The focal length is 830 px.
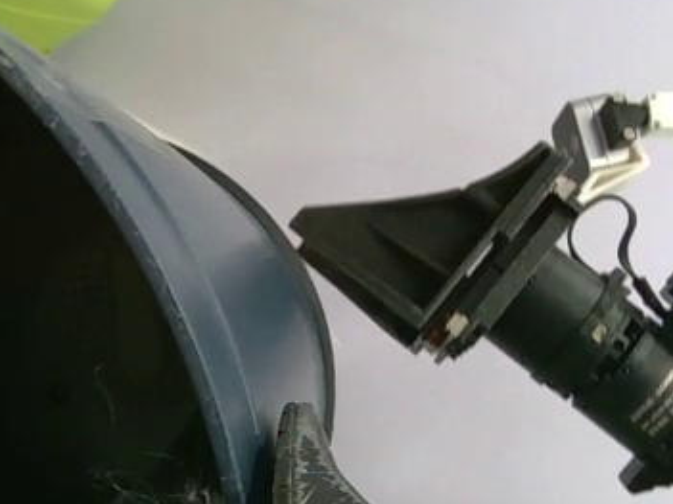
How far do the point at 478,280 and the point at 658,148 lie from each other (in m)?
0.32

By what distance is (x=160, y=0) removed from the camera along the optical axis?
0.67 meters

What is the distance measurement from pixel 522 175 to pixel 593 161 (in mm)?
39

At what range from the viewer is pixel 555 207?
0.39 meters

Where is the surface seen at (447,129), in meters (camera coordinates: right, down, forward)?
(0.085, -0.094, 0.647)

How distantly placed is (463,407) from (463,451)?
3.7 cm

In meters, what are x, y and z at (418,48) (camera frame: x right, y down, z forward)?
(0.062, -0.155, 0.643)

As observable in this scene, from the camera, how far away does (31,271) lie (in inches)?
8.15

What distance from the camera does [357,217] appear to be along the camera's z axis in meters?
0.39

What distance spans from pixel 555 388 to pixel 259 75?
14.93 inches

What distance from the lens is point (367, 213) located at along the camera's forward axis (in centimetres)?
38.8

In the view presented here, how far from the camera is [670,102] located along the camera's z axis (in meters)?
0.41

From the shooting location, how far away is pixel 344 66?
65.3 centimetres

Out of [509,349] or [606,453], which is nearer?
[509,349]

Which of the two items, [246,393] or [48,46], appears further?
[48,46]

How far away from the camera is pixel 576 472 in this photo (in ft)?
2.14

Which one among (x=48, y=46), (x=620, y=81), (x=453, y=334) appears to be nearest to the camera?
(x=453, y=334)

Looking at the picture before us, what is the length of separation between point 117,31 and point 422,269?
1.347 feet

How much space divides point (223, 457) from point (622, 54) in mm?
597

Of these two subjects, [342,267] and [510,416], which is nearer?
[342,267]

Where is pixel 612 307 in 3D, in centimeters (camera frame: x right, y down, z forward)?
(12.6, 2.6, 38.2)

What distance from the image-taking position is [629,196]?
638 mm

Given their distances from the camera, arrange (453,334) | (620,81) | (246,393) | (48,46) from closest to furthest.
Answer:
(246,393) → (453,334) → (48,46) → (620,81)
